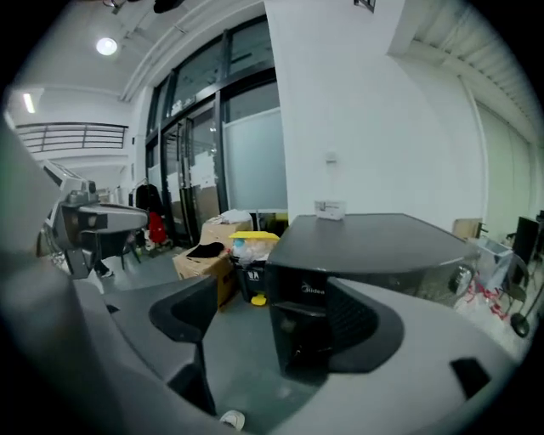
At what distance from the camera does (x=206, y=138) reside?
5.338 feet

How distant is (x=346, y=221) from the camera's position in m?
0.500

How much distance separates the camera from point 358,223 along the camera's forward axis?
46.1cm

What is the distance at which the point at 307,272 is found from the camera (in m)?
0.230

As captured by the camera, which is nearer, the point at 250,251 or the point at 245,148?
the point at 250,251

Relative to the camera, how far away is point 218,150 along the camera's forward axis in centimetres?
153.6

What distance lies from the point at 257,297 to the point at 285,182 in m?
1.243

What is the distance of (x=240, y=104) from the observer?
1.437m

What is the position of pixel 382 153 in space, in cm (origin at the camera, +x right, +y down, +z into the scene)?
(87.5, -50.1, 75.2)

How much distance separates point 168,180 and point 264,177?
205.9cm

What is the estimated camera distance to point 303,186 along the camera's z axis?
1039 millimetres

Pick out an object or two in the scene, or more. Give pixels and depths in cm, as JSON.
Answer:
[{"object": "yellow-lidded bin", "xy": [253, 238], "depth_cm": 90.5}]

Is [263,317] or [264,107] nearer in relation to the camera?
[263,317]

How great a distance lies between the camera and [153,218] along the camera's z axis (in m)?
1.894

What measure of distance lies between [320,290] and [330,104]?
4.182ft

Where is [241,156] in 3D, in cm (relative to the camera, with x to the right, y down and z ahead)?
(-37.9, -77.8, 153.4)

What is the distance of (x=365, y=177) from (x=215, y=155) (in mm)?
1777

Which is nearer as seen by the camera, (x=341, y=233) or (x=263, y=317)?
(x=341, y=233)
